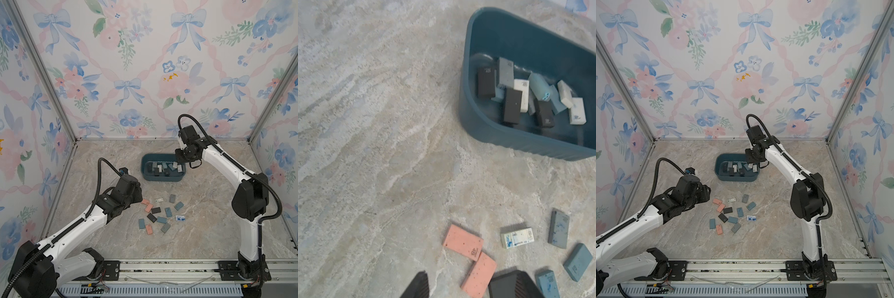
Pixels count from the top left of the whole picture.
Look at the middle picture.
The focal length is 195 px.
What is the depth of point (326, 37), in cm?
23.4
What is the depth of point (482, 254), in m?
0.228
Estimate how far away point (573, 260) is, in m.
0.269
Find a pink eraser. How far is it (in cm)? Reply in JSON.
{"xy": [478, 282], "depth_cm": 21.9}
